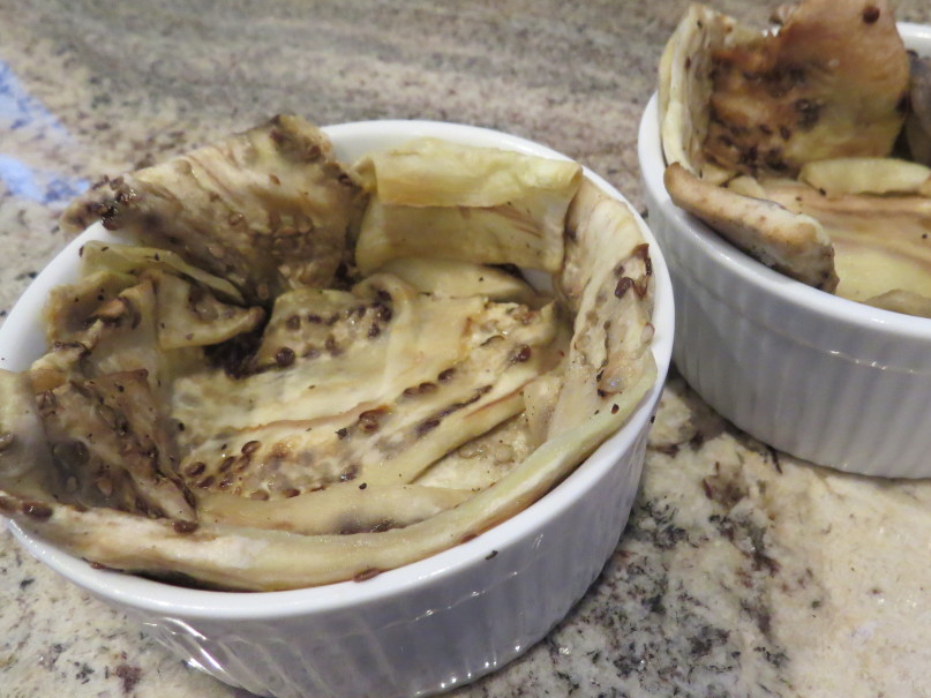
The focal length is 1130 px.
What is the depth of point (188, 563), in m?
0.138
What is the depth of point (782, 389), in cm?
18.6
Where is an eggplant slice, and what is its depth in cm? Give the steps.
Location: (240, 208)
Opposite edges: (69, 205), (360, 210)
Apparent span = sqrt((360 - 69)^2 + (210 - 205)^2) = 291 px
Real span: about 4.7 cm
Depth = focal length * real span / apparent span = 1130 * 4.7 / 291 = 18.3 cm
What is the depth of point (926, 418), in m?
0.179
